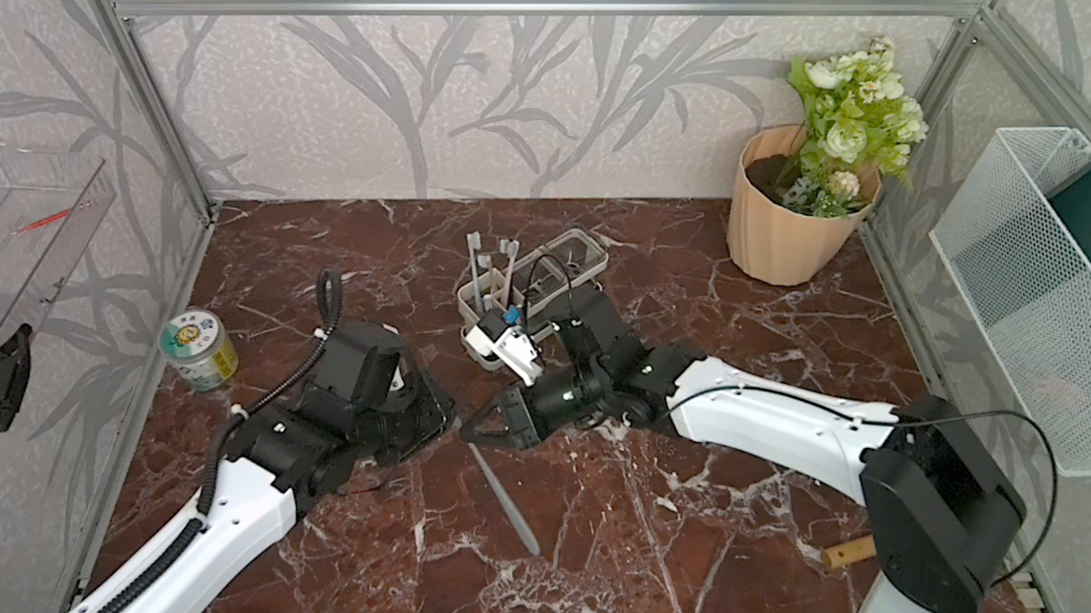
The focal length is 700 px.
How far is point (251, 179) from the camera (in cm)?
123.0
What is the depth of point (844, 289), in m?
1.115
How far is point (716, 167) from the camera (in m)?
1.215
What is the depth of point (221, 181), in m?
1.230
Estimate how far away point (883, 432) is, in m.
0.492
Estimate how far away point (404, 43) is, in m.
1.036
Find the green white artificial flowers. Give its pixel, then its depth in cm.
(861, 123), 93.3 cm
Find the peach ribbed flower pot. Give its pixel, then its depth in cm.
(776, 242), 102.9 cm
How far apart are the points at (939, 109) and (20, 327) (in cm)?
121.1
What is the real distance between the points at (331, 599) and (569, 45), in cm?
81.0
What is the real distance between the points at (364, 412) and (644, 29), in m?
0.693
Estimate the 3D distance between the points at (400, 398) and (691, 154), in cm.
73.6
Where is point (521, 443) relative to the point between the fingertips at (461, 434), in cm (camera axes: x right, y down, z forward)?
6.5, -0.8, -7.1
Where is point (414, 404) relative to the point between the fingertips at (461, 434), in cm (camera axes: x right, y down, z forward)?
-4.2, -5.1, -8.5
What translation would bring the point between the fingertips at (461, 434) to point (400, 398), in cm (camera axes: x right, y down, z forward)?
-5.4, -5.8, -9.3
